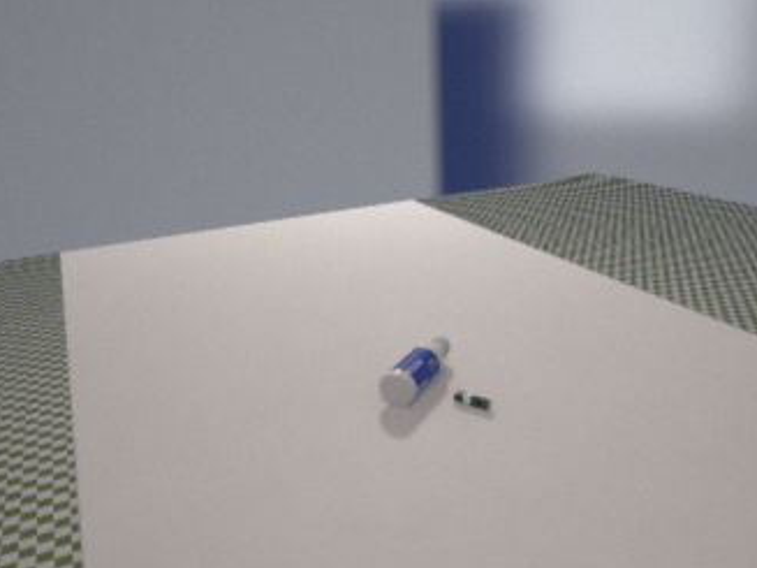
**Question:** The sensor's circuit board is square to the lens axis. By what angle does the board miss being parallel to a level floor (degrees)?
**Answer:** 70

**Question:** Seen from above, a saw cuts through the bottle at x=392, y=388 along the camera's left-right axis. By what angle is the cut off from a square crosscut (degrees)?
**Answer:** 31

